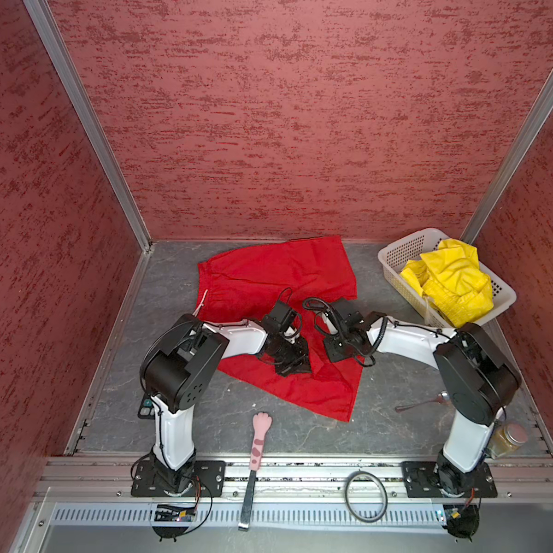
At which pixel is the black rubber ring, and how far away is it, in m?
(384, 491), 0.728 m
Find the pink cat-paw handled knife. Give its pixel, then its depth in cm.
(261, 422), 81.3 cm
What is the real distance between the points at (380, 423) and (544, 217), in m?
0.701
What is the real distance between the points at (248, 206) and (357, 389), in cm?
68.3
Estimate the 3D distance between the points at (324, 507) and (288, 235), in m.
0.846
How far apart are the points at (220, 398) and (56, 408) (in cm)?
38.4
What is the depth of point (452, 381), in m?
0.516
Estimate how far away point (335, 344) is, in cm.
85.6
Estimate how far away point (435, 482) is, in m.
0.746
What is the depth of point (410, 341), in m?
0.592
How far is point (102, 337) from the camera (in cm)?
100.0
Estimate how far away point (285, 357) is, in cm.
83.3
